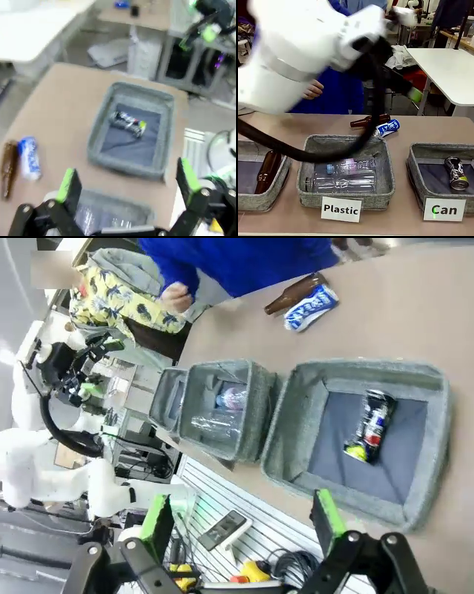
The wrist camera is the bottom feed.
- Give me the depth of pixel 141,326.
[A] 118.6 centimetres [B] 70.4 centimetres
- A
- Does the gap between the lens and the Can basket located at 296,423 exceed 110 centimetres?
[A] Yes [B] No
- B
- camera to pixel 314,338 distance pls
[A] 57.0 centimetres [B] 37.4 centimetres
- A
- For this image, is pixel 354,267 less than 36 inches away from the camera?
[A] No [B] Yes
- B
